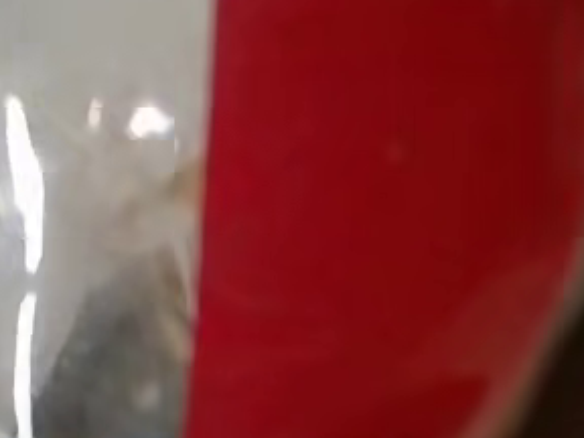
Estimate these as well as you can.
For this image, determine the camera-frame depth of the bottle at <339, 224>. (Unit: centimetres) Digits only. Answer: 16.5
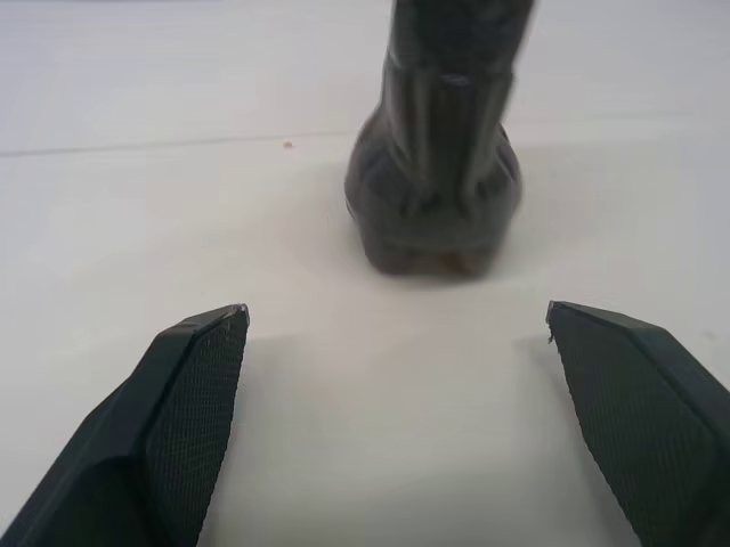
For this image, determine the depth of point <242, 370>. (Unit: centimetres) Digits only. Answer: 10.7
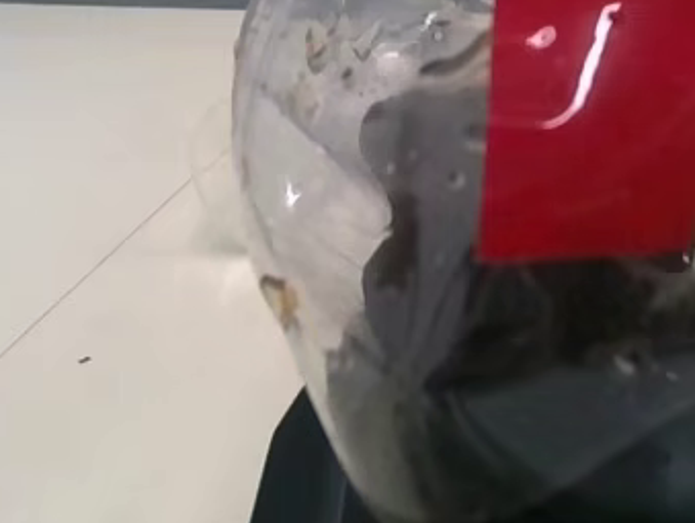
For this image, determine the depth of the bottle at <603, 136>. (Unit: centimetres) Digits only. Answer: 8.6
